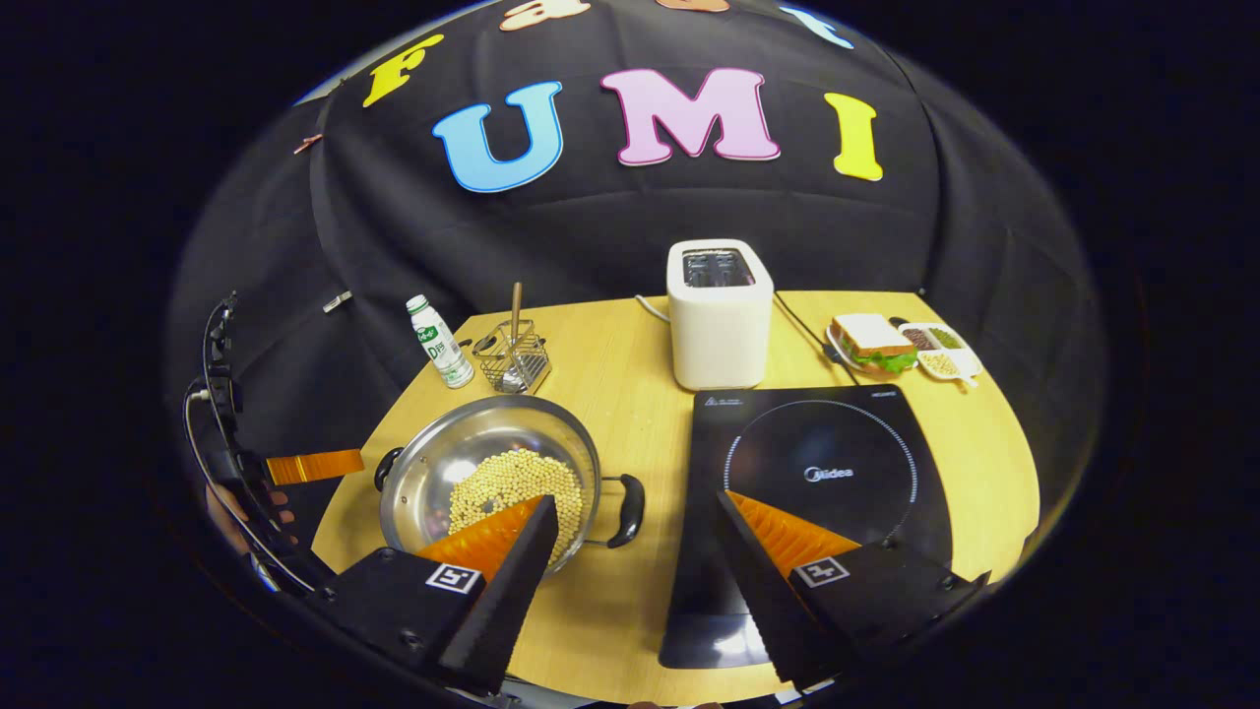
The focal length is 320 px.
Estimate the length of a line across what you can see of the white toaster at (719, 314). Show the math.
Actual size ~ 12.5 cm
Edges: (668, 316), (771, 313)
Size in pixels = sqrt((771 - 668)**2 + (316 - 313)**2) = 103 px
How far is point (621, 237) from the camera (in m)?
0.685
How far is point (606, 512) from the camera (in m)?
0.320
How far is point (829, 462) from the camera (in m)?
0.258
